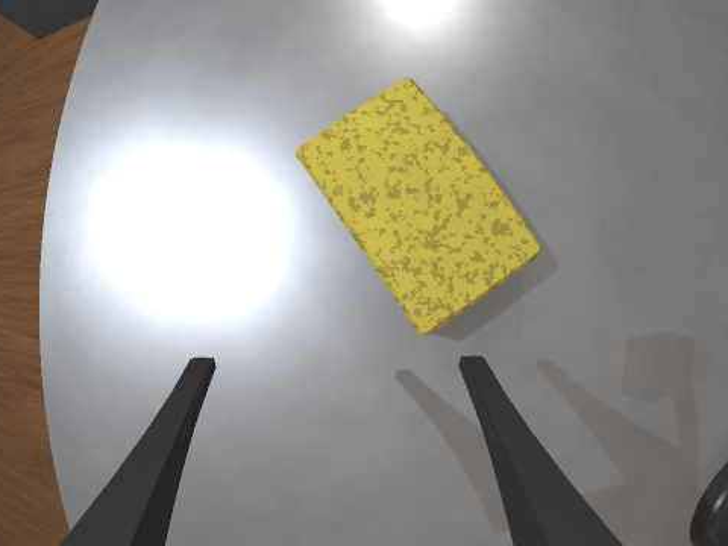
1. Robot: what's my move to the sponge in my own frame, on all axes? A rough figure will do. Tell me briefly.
38 mm to the right, 28 mm up and 74 mm forward.
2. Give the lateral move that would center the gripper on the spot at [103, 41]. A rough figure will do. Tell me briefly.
Approximately 203 mm to the left.
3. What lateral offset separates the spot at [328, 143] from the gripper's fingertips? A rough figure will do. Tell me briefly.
Just about 4 mm to the left.
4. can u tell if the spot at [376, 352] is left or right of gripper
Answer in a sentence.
For the spot at [376, 352], it's right.
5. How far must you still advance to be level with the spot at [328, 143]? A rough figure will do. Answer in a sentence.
The spot at [328, 143] is 96 mm ahead.
